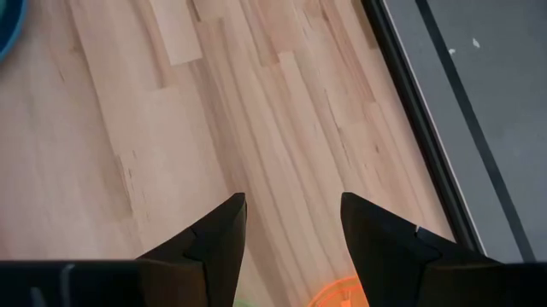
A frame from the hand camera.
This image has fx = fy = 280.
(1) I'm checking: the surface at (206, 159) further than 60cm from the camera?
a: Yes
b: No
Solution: b
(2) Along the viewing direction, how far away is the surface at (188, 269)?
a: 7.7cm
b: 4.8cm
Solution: b
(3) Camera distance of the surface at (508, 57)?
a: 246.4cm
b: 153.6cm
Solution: b
